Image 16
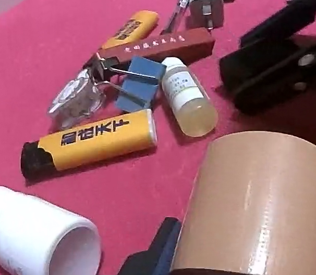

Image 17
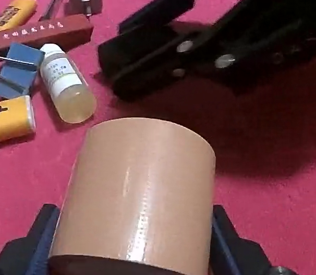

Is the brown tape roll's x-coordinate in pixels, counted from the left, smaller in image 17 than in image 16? yes
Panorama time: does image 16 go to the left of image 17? yes
